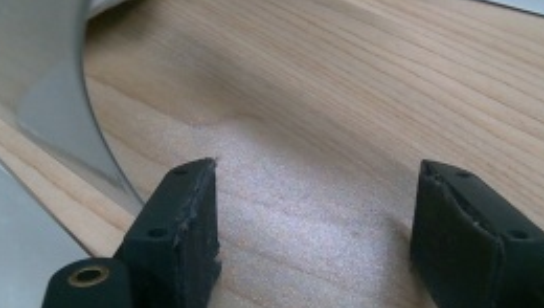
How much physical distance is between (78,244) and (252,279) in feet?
0.142

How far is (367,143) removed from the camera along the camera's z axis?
0.124m

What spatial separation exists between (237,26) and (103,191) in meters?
0.068

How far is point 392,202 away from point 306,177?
0.023 metres

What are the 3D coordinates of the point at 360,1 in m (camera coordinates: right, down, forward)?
(0.030, -0.051, 0.156)

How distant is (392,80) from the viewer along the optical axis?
0.448ft

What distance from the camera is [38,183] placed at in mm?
118

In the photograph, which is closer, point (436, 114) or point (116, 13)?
point (436, 114)

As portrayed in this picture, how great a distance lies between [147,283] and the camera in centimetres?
6.7

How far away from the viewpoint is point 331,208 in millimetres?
114

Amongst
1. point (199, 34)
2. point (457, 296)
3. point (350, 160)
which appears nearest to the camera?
point (457, 296)

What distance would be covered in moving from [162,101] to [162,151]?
1.7 cm

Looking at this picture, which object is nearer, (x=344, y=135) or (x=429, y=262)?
(x=429, y=262)

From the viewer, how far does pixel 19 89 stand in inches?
4.98

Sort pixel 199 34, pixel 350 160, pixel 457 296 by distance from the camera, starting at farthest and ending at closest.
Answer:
pixel 199 34
pixel 350 160
pixel 457 296

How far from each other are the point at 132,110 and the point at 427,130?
8.3cm

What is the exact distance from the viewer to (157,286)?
0.067 metres

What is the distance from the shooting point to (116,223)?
0.112 metres

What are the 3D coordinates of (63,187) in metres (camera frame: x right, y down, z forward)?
(-0.054, 0.009, 0.118)

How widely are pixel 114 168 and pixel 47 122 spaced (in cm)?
2.3

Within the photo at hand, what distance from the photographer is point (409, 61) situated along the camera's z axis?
0.461 feet

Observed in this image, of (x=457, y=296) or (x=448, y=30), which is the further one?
(x=448, y=30)

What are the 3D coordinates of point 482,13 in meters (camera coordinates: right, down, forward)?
(0.070, -0.046, 0.152)
